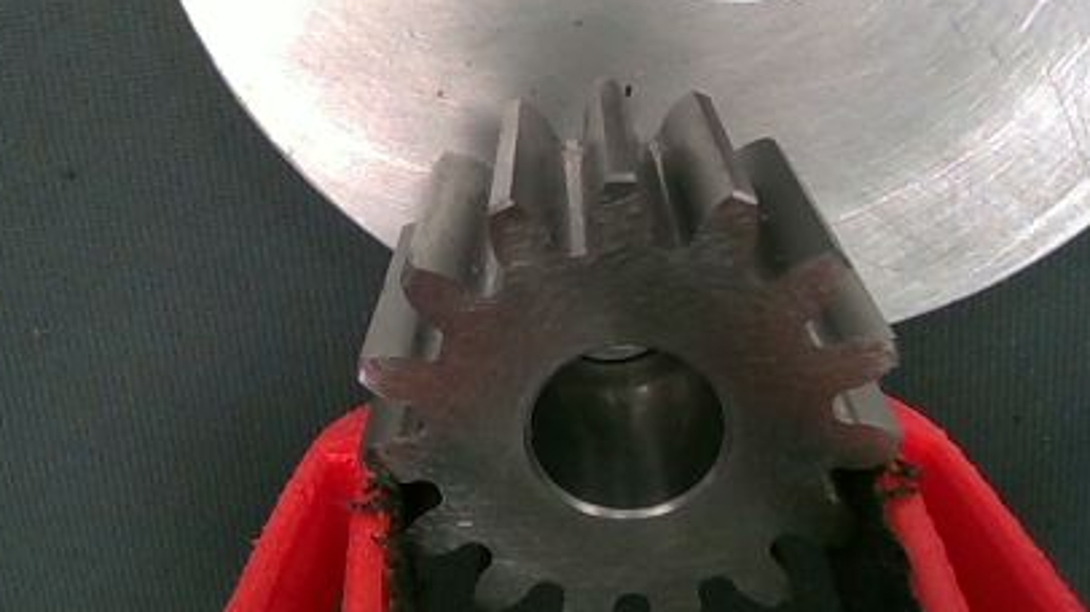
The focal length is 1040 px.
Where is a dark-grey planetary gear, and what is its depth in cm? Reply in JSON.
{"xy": [605, 436], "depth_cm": 8.4}
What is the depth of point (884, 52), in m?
0.120
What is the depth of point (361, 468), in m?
0.079
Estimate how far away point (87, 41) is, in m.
0.124
